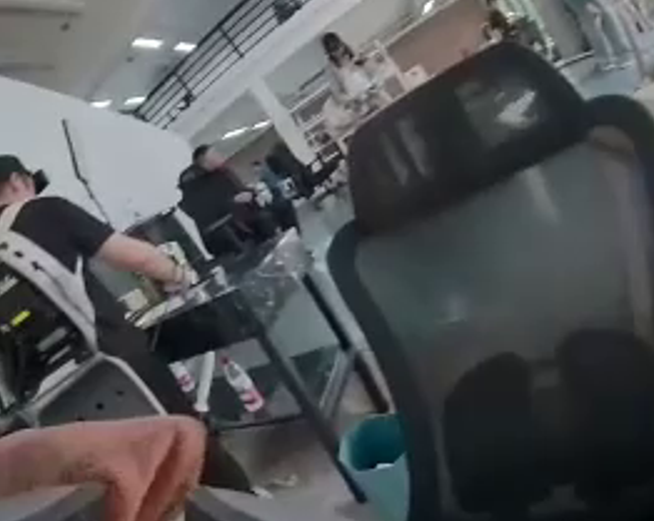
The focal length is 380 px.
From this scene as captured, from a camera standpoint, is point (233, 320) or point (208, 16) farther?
point (208, 16)

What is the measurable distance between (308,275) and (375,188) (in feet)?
2.72

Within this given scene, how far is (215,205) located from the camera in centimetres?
280.4

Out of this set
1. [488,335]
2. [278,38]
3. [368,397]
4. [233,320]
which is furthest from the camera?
[278,38]

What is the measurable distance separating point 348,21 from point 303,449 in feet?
20.85

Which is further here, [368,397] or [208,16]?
[208,16]

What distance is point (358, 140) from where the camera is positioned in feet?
2.13

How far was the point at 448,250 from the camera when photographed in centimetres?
62.6

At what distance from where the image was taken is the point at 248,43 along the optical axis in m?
6.23

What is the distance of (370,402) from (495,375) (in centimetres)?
119.8

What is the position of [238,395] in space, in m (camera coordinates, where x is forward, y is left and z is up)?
(1.370, 0.309, -0.513)

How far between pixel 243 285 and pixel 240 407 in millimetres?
668

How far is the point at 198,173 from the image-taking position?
284.3cm

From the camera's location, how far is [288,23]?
5789 mm

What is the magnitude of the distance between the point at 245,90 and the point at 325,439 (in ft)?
20.90

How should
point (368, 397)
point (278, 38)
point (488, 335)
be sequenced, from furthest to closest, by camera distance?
point (278, 38)
point (368, 397)
point (488, 335)

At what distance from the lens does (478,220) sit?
611 mm

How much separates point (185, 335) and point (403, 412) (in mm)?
718

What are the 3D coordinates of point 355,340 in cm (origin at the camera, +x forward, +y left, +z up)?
(162.8, -12.7, -32.5)

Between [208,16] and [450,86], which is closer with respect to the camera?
[450,86]

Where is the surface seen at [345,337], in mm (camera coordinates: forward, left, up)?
(1526, -80, -296)

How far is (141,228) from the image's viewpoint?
303.2 cm

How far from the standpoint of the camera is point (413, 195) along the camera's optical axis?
0.63m
